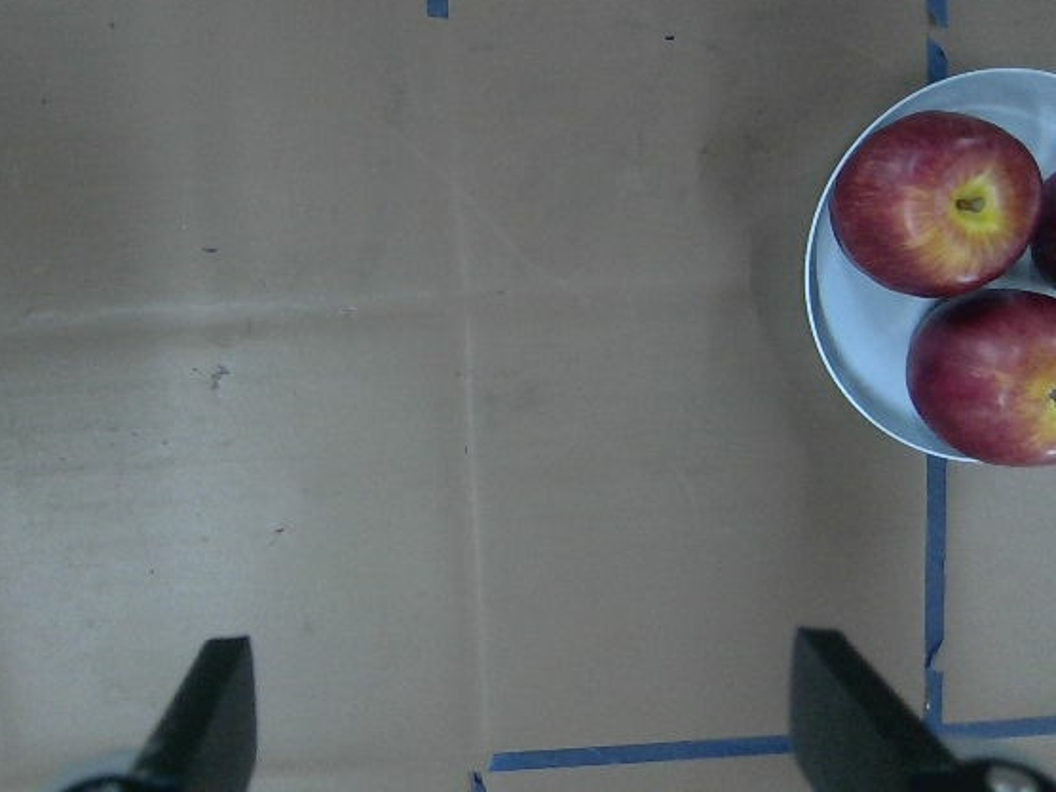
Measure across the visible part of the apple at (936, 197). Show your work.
Actual size ~ 7.5 cm
Opposite edges: (905, 291), (964, 115)
Size in pixels = sqrt((964 - 905)**2 + (291 - 115)**2) = 186 px
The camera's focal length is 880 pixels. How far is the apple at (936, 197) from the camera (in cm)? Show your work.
Depth = focal length * actual size / size in pixels = 880 * 7.5 / 186 = 35.5 cm
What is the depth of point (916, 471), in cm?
43.8
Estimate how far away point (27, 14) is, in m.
0.406
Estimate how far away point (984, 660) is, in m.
0.451
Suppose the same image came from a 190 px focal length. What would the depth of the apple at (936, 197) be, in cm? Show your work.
Depth = focal length * actual size / size in pixels = 190 * 7.5 / 186 = 7.7 cm
